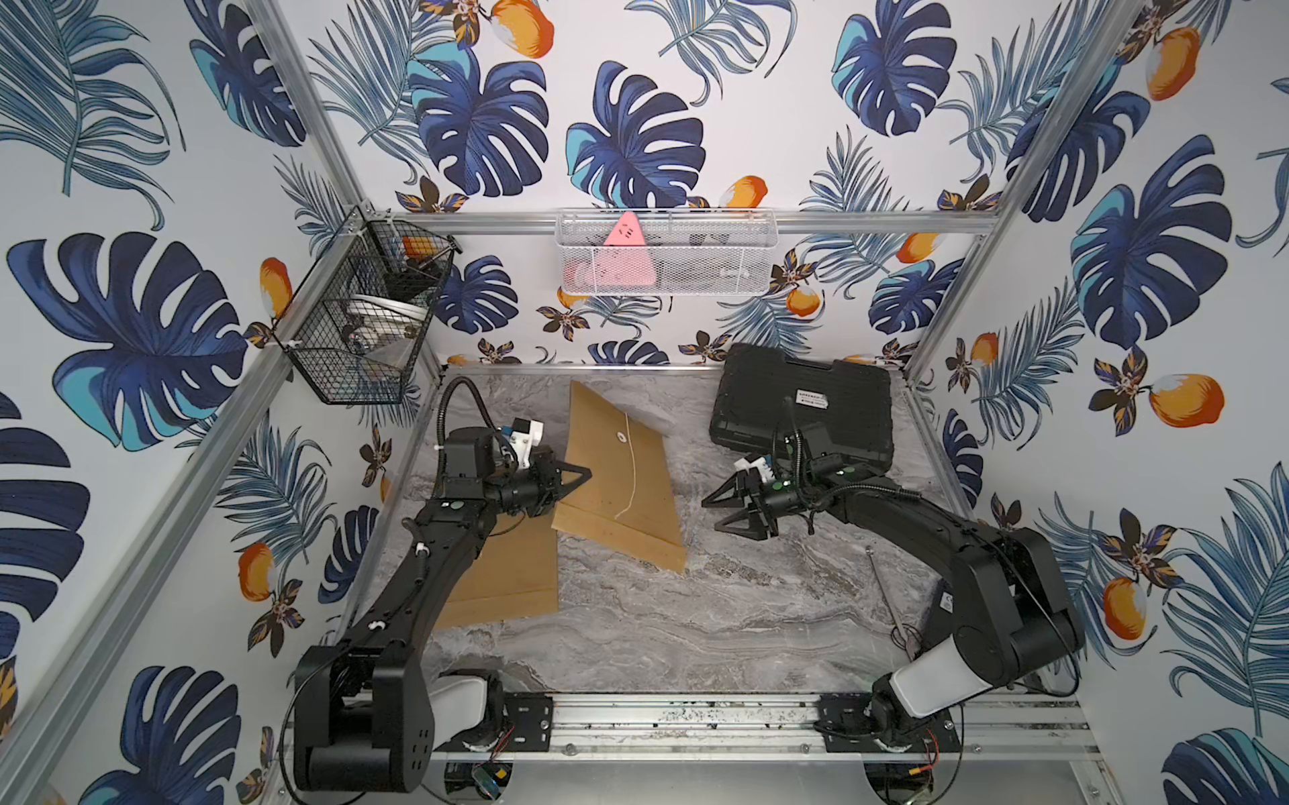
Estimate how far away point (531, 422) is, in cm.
79.4
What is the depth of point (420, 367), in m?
1.23
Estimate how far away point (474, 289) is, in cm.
110.1
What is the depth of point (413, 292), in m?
0.94
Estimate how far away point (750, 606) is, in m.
0.88
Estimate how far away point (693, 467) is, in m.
1.06
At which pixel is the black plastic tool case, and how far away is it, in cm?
(839, 409), 106.8 cm
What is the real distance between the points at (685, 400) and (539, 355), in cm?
39.2
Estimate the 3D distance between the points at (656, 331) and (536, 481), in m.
0.59
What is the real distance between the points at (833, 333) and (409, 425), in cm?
103.0
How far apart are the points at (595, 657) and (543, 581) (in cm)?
16.0
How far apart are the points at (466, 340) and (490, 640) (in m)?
0.71
